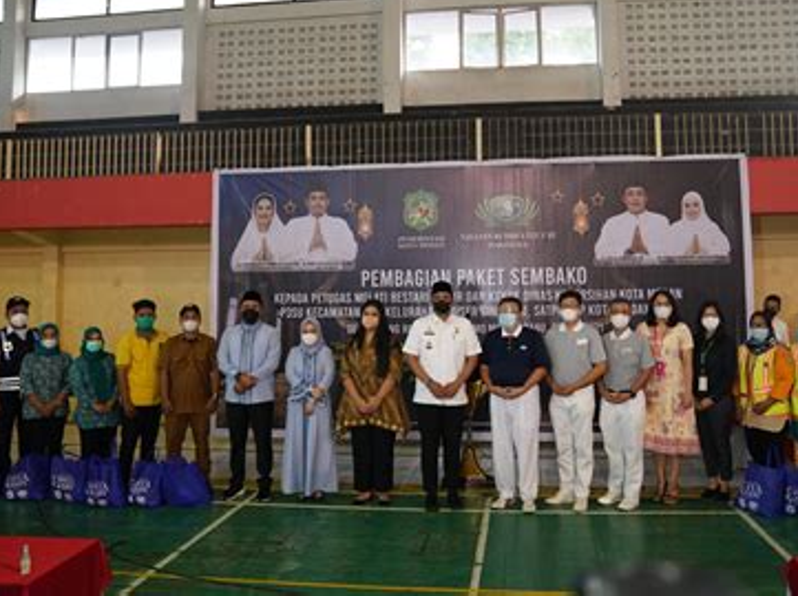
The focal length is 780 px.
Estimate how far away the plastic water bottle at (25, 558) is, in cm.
269.6
